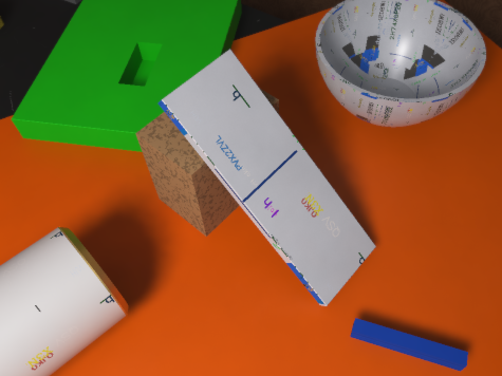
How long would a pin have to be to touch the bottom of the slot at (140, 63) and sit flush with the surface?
approximately 22 mm
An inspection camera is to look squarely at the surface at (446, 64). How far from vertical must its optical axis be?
approximately 59 degrees
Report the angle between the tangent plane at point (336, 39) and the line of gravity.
approximately 23 degrees
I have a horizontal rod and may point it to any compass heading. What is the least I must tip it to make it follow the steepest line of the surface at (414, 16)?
approximately 74 degrees
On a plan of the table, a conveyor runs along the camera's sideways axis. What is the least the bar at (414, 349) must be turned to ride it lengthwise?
approximately 19 degrees
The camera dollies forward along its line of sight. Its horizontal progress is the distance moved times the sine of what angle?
approximately 35 degrees
